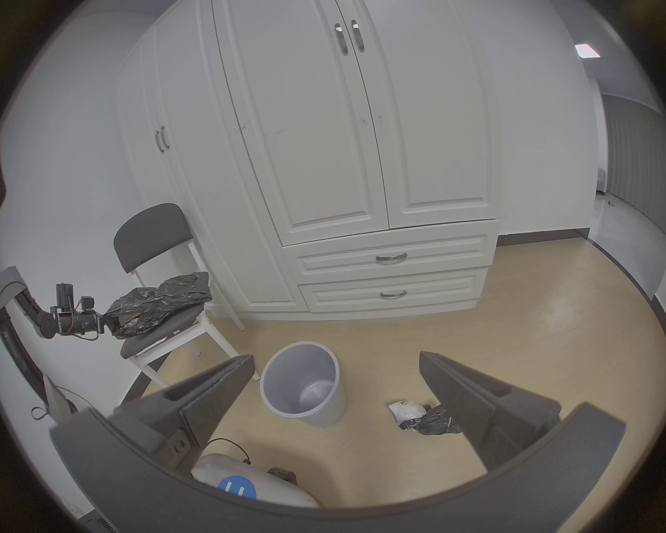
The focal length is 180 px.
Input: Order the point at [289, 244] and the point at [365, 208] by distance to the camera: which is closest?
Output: the point at [365, 208]
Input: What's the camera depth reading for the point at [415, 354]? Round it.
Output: ~63 cm
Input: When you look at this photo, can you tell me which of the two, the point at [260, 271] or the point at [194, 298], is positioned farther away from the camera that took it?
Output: the point at [260, 271]
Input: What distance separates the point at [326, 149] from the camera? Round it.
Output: ~47 cm
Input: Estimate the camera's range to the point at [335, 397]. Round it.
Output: ~40 cm
